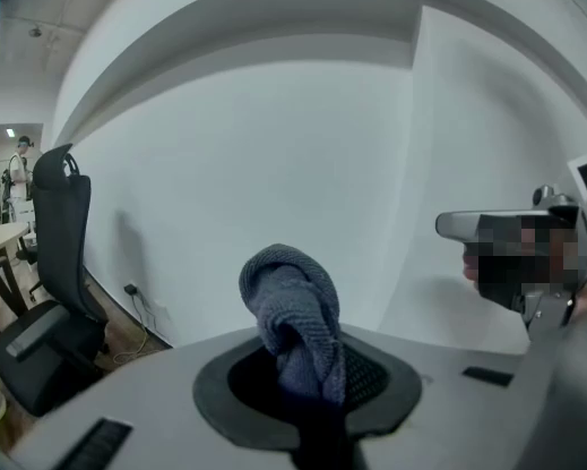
Compute the depth of the surface at (350, 307) in camera coordinates. 17.1 inches
what is distance of the surface at (368, 135) to the camera 12.9 inches
What distance is there between the surface at (174, 117) and the dark blue-grey knitted cloth at (294, 322)? 28.4 inches
